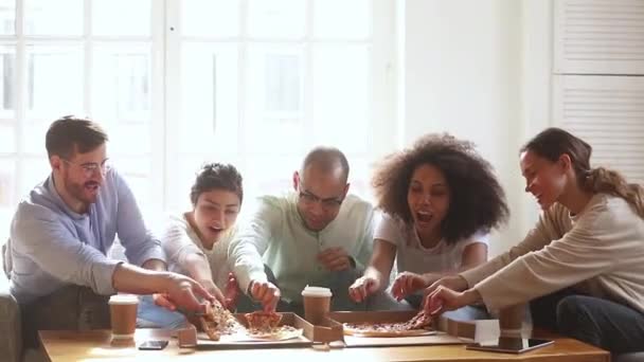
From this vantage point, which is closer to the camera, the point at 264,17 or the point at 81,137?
the point at 81,137

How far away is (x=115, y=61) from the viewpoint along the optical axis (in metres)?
4.29

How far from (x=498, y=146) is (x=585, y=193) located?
3.45ft

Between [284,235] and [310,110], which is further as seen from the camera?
[310,110]

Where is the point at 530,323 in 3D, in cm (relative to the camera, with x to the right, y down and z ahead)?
(63, 43, 322)

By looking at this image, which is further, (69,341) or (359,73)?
(359,73)

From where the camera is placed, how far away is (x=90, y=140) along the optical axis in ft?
10.6

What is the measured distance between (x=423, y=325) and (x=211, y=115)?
1.67m

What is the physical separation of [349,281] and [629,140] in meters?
1.42

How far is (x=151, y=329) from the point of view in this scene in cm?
298

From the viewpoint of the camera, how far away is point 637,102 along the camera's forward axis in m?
4.30

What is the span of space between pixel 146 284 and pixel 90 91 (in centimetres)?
153

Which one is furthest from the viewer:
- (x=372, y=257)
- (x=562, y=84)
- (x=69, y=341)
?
(x=562, y=84)

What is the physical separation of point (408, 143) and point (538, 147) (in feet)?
3.26

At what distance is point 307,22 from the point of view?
434cm

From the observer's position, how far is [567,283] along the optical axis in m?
3.03

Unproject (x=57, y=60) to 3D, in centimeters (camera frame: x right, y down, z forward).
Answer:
(-105, -48, 425)

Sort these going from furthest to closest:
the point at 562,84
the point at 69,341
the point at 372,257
1. the point at 562,84
2. the point at 372,257
3. the point at 69,341

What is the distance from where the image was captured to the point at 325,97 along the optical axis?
4.39 m

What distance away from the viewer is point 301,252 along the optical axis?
12.1 ft

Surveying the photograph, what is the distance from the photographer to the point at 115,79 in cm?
429

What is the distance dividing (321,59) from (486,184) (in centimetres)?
105

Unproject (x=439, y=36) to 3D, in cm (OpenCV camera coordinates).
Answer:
(46, -57, 422)
